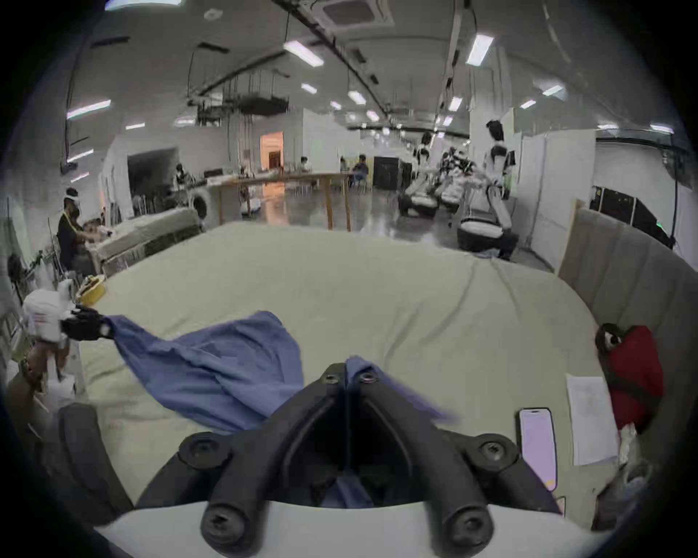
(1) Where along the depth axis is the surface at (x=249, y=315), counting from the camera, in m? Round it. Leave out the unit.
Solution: 0.42
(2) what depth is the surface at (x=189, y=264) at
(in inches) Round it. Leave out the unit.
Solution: 27
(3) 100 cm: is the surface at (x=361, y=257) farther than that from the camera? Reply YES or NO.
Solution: NO
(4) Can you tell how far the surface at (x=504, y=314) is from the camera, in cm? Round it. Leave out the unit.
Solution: 43
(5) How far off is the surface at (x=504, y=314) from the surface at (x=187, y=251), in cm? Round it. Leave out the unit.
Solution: 129
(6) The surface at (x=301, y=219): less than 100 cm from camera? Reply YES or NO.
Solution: NO
